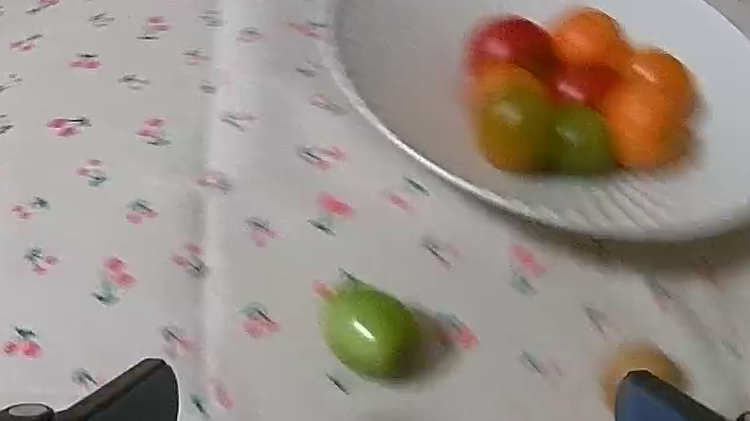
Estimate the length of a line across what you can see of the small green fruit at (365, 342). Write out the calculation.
Physical span ≈ 2.6 cm
Edges: (352, 369), (389, 295)
Apparent span = sqrt((389 - 352)^2 + (369 - 295)^2) = 83 px
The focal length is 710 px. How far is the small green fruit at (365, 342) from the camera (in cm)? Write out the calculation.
Depth = focal length * physical span / apparent span = 710 * 2.6 / 83 = 22.2 cm
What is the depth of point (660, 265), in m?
0.273
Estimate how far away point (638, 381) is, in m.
0.128
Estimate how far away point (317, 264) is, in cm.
25.6
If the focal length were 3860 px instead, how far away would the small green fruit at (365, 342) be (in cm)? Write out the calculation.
Depth = focal length * physical span / apparent span = 3860 * 2.6 / 83 = 120.9 cm
